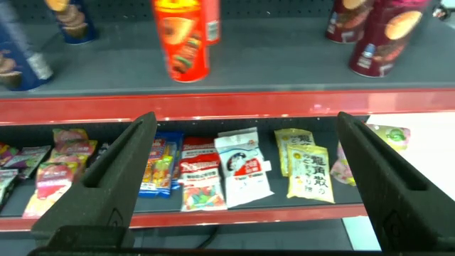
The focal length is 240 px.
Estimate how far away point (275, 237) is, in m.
1.003
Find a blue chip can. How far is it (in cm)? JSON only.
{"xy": [25, 72], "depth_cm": 35.1}
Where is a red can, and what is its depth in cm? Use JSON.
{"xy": [179, 13], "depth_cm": 30.1}
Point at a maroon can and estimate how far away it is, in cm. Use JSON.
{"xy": [395, 15], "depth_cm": 32.9}
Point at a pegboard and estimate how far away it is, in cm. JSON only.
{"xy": [108, 11], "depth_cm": 55.3}
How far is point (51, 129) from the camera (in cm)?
83.7
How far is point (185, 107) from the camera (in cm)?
36.4
